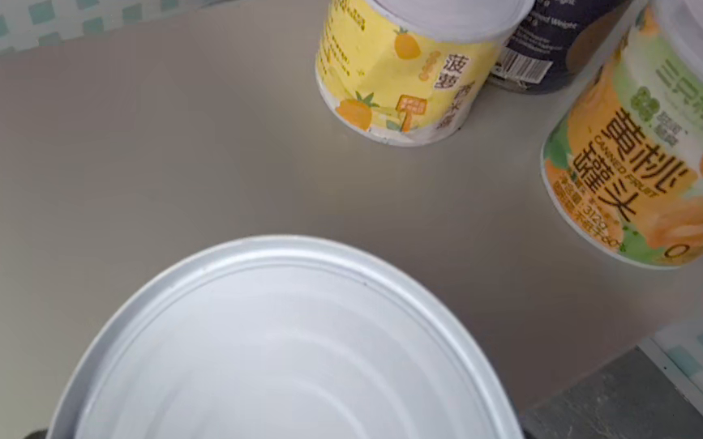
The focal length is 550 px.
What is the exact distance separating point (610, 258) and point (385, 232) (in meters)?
0.091

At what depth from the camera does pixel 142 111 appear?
0.219 m

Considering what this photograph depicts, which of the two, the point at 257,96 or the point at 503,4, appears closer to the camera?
the point at 503,4

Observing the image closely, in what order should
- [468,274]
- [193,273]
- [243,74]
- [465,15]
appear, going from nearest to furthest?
1. [193,273]
2. [465,15]
3. [468,274]
4. [243,74]

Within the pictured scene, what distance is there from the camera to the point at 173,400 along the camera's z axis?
90 mm

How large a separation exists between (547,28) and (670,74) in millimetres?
66

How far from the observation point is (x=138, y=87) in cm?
22.4

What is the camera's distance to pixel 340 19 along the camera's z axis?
21.0 centimetres

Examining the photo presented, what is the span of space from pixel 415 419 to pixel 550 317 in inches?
5.58

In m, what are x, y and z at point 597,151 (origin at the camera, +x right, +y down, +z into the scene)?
(0.089, -0.025, 0.216)

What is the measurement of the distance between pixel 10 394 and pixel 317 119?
150 millimetres

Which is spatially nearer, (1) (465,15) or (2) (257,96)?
(1) (465,15)

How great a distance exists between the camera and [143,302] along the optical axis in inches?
3.62

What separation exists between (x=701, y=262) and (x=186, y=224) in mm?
207

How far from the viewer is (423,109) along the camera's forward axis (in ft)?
0.731

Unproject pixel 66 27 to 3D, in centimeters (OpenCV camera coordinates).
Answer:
(-38.8, -24.5, 67.5)

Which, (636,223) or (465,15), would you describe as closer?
(465,15)

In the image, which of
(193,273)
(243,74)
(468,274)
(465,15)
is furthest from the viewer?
(243,74)

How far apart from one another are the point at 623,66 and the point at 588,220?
2.32 inches

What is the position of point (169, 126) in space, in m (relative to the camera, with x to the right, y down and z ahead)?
(-0.077, -0.037, 0.218)

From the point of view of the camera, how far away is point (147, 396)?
0.293 ft

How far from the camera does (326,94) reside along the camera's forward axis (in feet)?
0.787

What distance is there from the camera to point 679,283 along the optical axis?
0.237 metres
